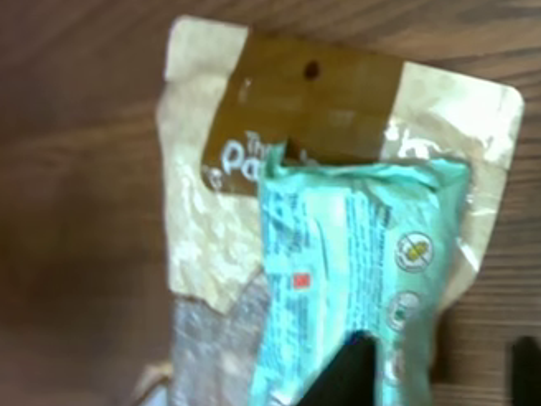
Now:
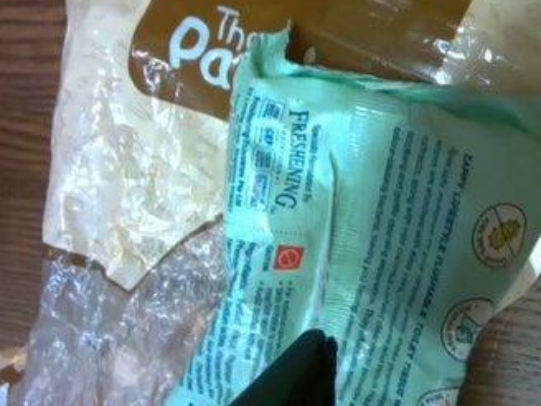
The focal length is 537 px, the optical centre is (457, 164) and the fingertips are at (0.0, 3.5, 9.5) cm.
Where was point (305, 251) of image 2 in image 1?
[311, 275]
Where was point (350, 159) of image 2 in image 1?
[325, 218]
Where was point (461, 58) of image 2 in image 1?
[394, 140]
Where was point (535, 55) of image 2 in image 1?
[438, 131]
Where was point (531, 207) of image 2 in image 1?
[433, 231]
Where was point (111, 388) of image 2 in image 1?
[224, 377]
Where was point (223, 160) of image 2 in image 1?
[260, 228]
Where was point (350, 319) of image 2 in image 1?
[347, 313]
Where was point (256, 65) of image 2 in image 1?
[267, 169]
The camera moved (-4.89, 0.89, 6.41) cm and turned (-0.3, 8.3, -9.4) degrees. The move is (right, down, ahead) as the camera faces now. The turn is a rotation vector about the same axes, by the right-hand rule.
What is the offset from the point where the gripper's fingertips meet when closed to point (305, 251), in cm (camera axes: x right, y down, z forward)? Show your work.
In image 1: (311, 275)
Lens distortion: small
Without the rotation = (311, 275) rotated by (0.3, -8.3, 9.4) degrees = (207, 245)
Parallax in x = 207 - 305 = -98 px
Pixels from centre = 207 - 457 = -250 px
Depth = (focal length * move right - pixels from centre * move ahead) / parallax = (537 * (-4.89) - (-250) * 6.41) / (-98) = (-2625.93 - (-1602.5)) / (-98) = -1023.43 / (-98) = 10.4 cm
Right of the camera = (x - centre x) * depth / focal length = (305 - 457) * 10.4 / 537 = -2.9 cm
Down from the camera = (y - centre y) * depth / focal length = (251 - 164) * 10.4 / 537 = 1.7 cm
Offset = (right, down, depth) - fingertips = (-2.9, 1.7, 10.4) - (0.0, 3.5, 9.5) = (-2.9, -1.8, 0.9) cm
Between the fingers? no
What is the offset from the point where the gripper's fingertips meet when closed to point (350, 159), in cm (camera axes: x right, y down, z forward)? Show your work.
In image 1: (325, 218)
Lens distortion: small
Without the rotation = (325, 218) rotated by (0.3, -8.3, 9.4) degrees = (232, 188)
Parallax in x = 232 - 350 = -118 px
Pixels from centre = 232 - 457 = -225 px
Depth = (focal length * move right - pixels from centre * move ahead) / parallax = (537 * (-4.89) - (-225) * 6.41) / (-118) = (-2625.93 - (-1442.25)) / (-118) = -1183.68 / (-118) = 10.0 cm
Right of the camera = (x - centre x) * depth / focal length = (350 - 457) * 10.0 / 537 = -2.0 cm
Down from the camera = (y - centre y) * depth / focal length = (159 - 164) * 10.0 / 537 = -0.1 cm
Offset = (right, down, depth) - fingertips = (-2.0, -0.1, 10.0) - (0.0, 3.5, 9.5) = (-2.0, -3.6, 0.5) cm
Between the fingers? no
